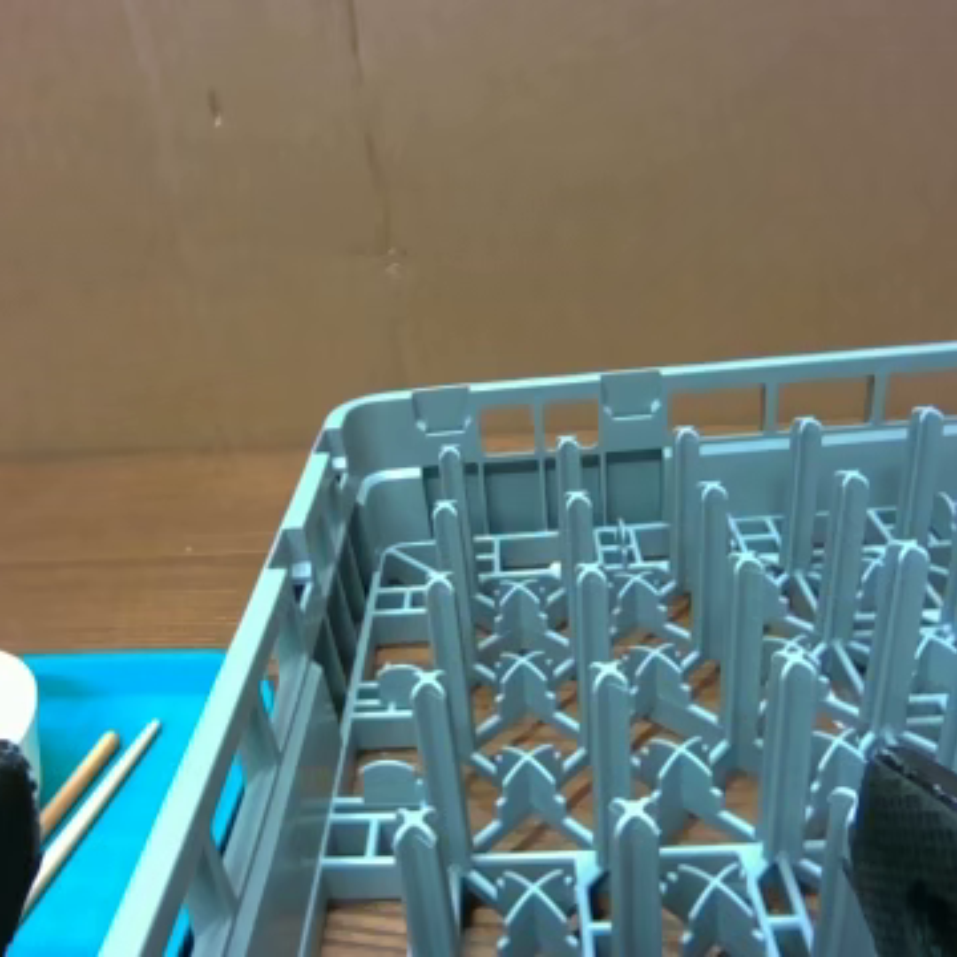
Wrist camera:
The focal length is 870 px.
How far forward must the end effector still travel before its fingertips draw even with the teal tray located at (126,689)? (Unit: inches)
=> Roughly 10.1 inches.
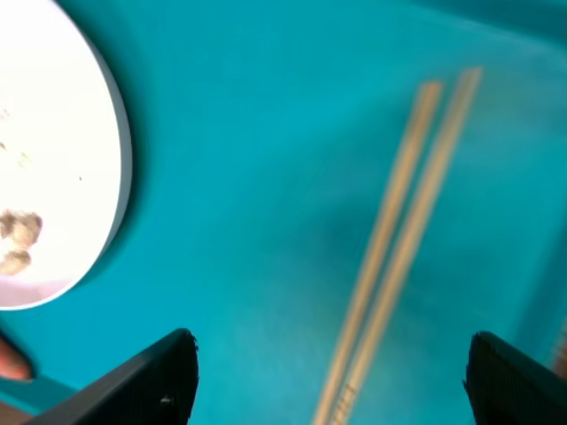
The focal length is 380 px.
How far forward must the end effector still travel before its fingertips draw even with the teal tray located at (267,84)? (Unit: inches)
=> Roughly 4.9 inches.
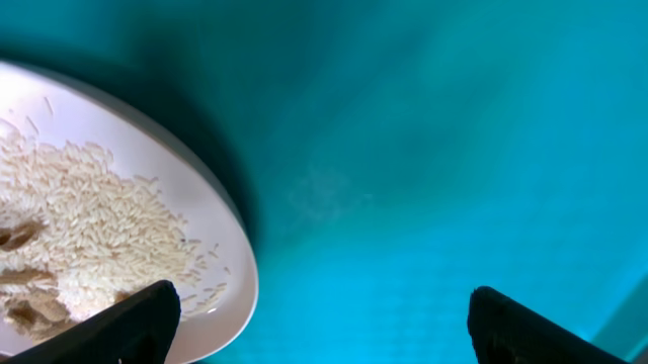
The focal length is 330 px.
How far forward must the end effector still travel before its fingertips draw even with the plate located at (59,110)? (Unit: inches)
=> Roughly 1.8 inches.
